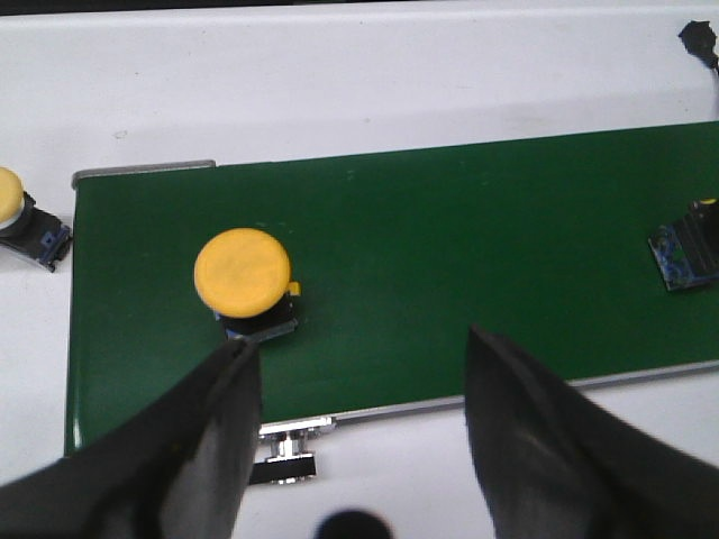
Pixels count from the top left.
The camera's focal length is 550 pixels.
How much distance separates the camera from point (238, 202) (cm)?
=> That's 31.2 cm.
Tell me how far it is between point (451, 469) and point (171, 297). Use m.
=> roughly 0.193 m
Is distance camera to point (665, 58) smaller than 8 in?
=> No.
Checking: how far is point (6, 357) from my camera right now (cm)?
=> Approximately 33.9 cm.
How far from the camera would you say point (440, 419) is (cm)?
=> It's about 34.3 cm away.
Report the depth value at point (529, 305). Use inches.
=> Approximately 11.9 in.
